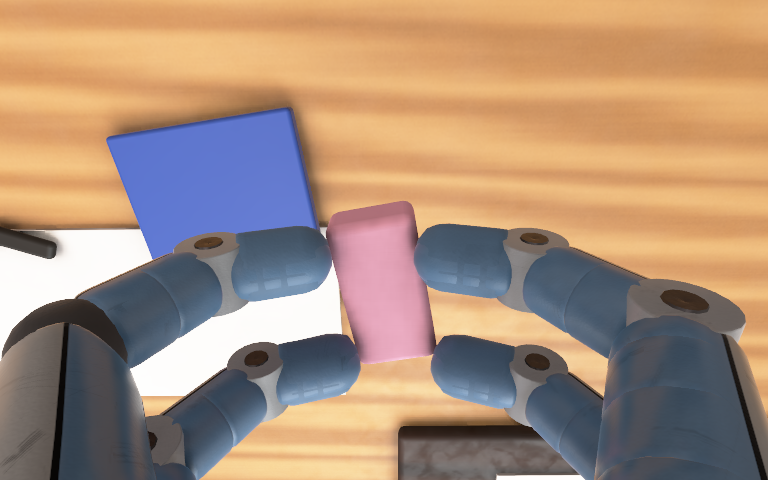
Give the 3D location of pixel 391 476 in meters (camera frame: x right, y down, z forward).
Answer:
(0.010, 0.310, 0.543)

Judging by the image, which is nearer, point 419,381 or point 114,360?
point 114,360

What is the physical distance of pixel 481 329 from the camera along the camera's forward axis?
44.7 centimetres

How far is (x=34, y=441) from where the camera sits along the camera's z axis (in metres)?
0.05

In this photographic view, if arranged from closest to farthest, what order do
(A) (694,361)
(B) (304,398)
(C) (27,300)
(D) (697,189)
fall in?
1. (A) (694,361)
2. (B) (304,398)
3. (D) (697,189)
4. (C) (27,300)

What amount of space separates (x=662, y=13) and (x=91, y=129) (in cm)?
48.2

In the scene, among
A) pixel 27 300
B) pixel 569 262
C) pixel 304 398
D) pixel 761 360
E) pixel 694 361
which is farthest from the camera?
pixel 761 360

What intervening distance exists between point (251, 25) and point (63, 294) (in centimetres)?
33.3

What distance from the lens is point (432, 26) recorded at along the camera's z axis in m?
0.33

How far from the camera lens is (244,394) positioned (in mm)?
108

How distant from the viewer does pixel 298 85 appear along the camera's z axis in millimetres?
347

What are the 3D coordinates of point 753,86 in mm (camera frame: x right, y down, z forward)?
(308, -128, 346)

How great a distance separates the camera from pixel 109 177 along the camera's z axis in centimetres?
38.0

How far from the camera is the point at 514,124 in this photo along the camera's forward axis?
359 mm

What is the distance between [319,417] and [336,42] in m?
0.41

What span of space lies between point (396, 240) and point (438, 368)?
40 millimetres

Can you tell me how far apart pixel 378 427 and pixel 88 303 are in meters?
0.48

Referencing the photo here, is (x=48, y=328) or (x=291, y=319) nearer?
(x=48, y=328)

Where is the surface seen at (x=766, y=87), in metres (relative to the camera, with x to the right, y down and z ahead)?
(0.319, -0.127, 0.346)

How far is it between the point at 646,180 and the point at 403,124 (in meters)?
0.23

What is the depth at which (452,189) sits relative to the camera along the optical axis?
38.4 centimetres

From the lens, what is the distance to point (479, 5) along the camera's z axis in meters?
0.32

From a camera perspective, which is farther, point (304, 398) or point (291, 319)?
point (291, 319)
